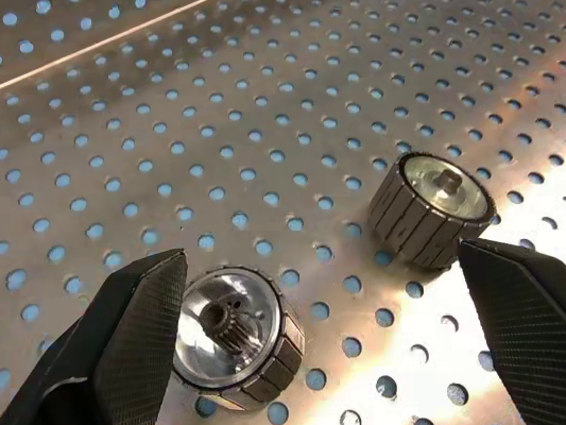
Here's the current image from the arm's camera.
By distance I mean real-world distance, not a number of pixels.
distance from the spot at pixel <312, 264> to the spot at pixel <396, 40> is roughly 15.1 centimetres
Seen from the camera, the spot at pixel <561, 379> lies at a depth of 6.7 centimetres.
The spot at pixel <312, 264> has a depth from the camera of 16.0 centimetres.
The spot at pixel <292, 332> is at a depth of 12.9 centimetres.
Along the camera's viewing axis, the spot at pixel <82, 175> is 17.7 centimetres out.
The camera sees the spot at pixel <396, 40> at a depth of 23.7 centimetres.
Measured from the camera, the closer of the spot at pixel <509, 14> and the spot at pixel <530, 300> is the spot at pixel <530, 300>.
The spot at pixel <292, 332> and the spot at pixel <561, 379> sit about 7.5 centimetres from each other.
